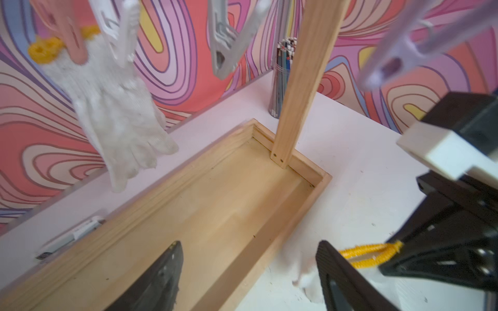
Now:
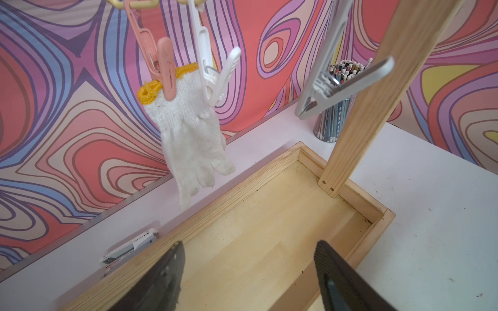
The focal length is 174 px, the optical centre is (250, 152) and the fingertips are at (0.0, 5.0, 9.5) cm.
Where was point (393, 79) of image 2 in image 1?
[316, 48]
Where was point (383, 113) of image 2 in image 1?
[312, 82]
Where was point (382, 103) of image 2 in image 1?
[310, 72]
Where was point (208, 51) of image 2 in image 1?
[107, 1]
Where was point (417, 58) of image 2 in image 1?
[331, 27]
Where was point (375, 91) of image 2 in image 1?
[304, 60]
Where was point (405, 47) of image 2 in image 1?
[321, 15]
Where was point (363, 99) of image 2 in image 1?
[296, 70]
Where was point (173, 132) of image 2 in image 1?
[91, 101]
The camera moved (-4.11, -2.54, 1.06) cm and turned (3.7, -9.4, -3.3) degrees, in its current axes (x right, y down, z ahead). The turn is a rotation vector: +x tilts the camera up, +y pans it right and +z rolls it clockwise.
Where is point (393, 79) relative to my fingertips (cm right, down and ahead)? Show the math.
In image 1: (316, 48)
Lens distortion: small
Corrected for the turn = (316, 48) rotated by (-3.7, 9.4, 3.3) degrees = (354, 60)
Shift in x = 354 - 393 = -39 px
Pixels from centre = 354 - 250 = 104 px
Depth = (focal length · move right - pixels from centre · move ahead) / shift = (174 · (-4.11) - 104 · 1.06) / (-39) = (-715.14 - 110.24) / (-39) = -825.38 / (-39) = 21.2 cm
Right of the camera ≈ 17.5 cm
Down from the camera ≈ -8.4 cm
Offset = (right, down, depth) - fingertips = (17.5, -8.4, 21.2) - (0.0, 5.0, 9.5) = (17.5, -13.4, 11.7) cm
Would closing now pinch that exact spot? no
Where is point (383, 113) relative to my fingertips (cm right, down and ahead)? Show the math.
In image 1: (312, 82)
Lens distortion: small
Corrected for the turn = (312, 82) rotated by (-3.7, 9.4, 3.3) degrees = (348, 95)
Shift in x = 348 - 383 = -35 px
Pixels from centre = 348 - 250 = 98 px
Depth = (focal length · move right - pixels from centre · move ahead) / shift = (174 · (-4.11) - 98 · 1.06) / (-35) = (-715.14 - 103.88) / (-35) = -819.02 / (-35) = 23.4 cm
Right of the camera ≈ 17.9 cm
Down from the camera ≈ -5.0 cm
Offset = (right, down, depth) - fingertips = (17.9, -5.0, 23.4) - (0.0, 5.0, 9.5) = (17.9, -10.0, 13.9) cm
Would closing now pinch that exact spot? no
